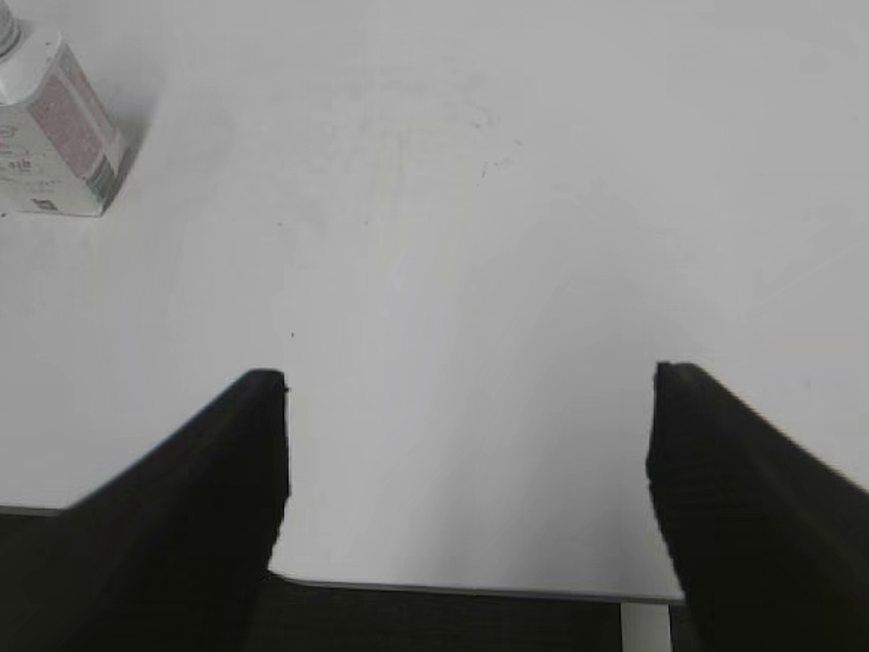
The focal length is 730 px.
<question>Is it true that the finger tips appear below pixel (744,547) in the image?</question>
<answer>No.</answer>
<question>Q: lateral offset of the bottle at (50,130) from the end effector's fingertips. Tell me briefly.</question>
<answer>It's 202 millimeters left.</answer>
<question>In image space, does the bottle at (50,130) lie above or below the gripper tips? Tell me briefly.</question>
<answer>The bottle at (50,130) appears above the gripper tips in the picture.</answer>
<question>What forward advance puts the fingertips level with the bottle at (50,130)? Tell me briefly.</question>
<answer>Still 265 millimeters.</answer>
